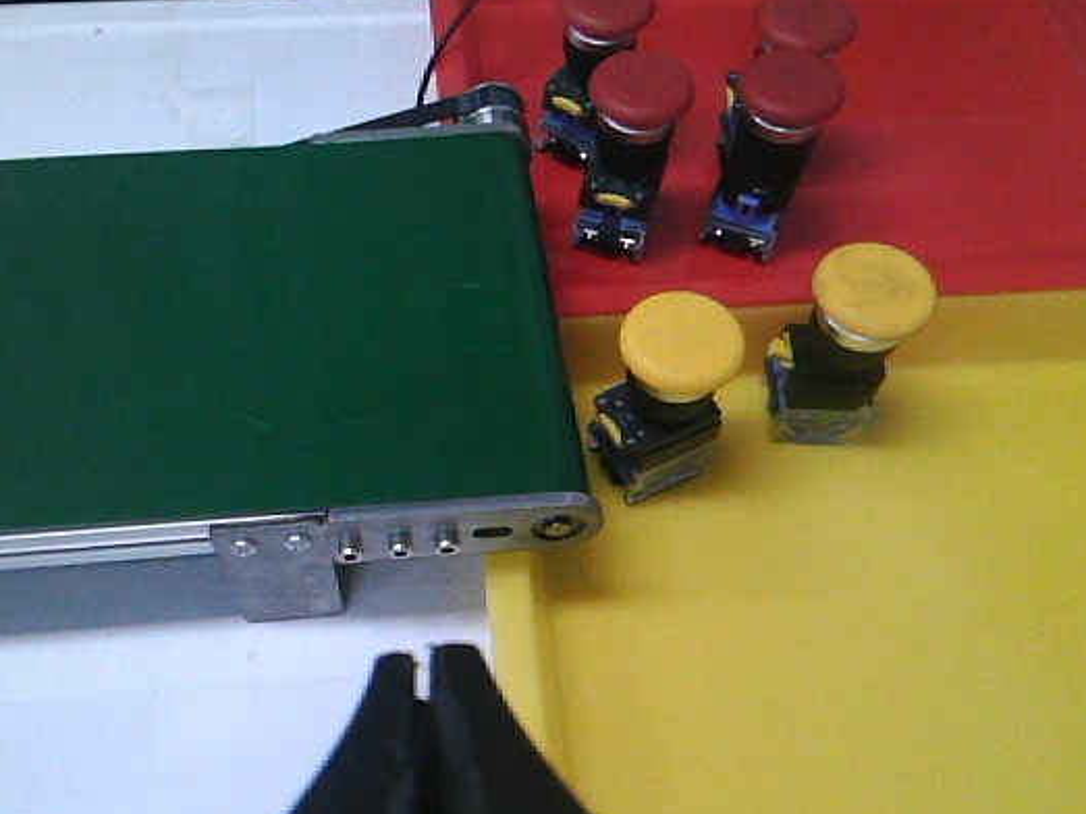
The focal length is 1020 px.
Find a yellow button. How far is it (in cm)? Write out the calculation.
Location: (682, 343)
Opposite edges: (640, 302), (722, 384)
Apparent span = sqrt((722 - 640)**2 + (384 - 302)**2) = 116 px
Actual span ~ 3.7 cm
Distance = focal length * actual span / apparent span = 1020 * 3.7 / 116 = 32.5 cm
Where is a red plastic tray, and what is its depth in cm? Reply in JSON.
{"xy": [954, 156], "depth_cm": 45.9}
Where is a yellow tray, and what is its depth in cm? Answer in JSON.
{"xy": [806, 675], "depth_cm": 33.5}
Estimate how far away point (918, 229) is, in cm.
43.6
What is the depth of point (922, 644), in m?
0.340
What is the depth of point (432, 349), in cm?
32.0
